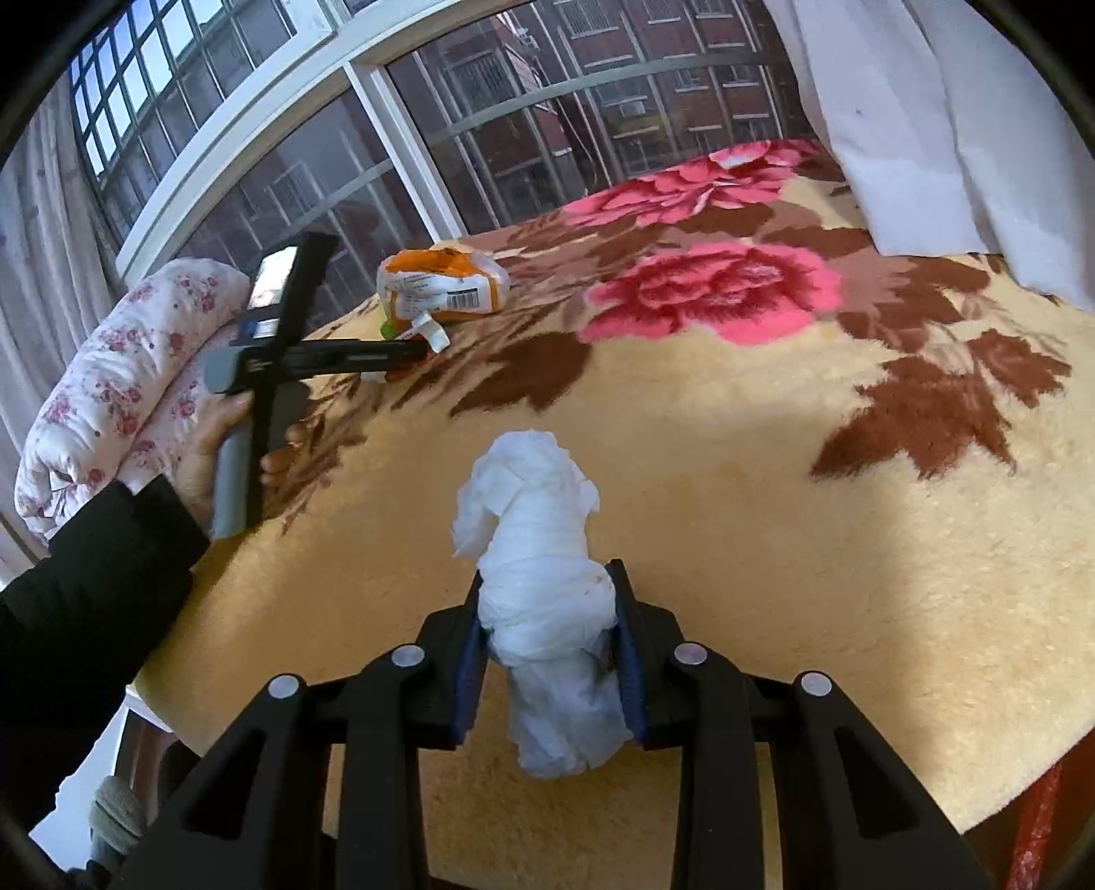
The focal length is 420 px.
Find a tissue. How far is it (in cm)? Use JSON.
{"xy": [526, 502], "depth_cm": 12.1}
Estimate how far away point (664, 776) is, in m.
0.082
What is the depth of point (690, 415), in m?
0.196
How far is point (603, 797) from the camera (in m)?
0.083
